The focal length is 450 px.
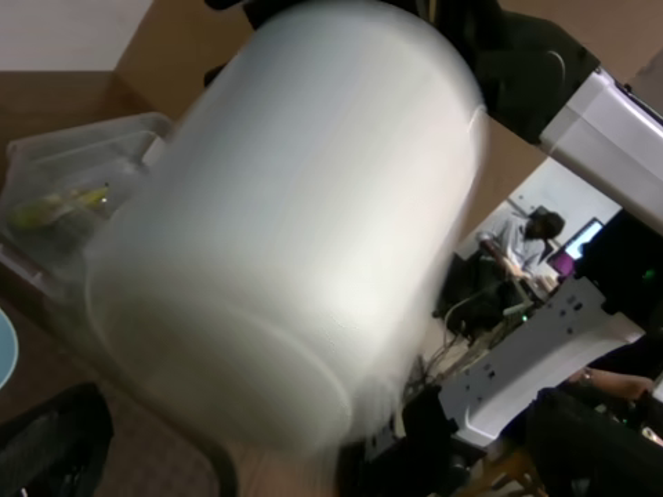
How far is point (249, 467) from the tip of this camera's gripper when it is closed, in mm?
423

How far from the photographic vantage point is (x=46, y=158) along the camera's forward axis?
0.475 m

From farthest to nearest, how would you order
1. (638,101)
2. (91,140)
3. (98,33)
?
(98,33) > (91,140) > (638,101)

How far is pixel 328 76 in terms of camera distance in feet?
0.276

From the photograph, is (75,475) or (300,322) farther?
(75,475)

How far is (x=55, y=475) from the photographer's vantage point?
8.1cm

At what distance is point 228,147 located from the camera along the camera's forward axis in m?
0.077

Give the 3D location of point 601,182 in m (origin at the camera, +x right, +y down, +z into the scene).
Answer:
(0.190, -0.046, 0.319)

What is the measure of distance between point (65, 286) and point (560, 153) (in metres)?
0.474

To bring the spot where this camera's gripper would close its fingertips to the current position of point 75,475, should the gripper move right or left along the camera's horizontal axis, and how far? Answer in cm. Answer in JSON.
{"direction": "left", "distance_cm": 4.6}

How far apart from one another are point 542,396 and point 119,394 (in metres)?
0.422

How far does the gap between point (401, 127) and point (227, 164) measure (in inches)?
1.32

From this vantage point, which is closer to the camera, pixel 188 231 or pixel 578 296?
pixel 188 231

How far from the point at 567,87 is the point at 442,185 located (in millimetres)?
226

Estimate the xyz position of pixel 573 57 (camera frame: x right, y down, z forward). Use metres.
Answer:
(0.139, -0.110, 0.259)

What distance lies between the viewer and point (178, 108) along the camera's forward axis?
94.7 cm

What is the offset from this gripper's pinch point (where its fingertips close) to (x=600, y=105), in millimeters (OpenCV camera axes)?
(171, -123, 188)

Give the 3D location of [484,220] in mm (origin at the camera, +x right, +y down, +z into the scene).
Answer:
(329, -61, 982)

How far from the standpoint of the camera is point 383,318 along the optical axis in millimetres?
72

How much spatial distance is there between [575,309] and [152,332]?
0.426 metres

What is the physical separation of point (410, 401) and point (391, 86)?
0.474 meters

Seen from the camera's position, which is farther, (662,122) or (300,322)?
(662,122)

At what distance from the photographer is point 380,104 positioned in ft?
0.276

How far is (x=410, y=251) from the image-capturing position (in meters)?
0.080

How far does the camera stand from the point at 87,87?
81.3cm

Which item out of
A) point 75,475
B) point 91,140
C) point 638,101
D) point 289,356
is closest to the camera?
point 289,356

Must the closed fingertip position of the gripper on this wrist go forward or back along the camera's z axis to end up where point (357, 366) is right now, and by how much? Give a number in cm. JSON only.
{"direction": "back", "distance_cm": 2.9}
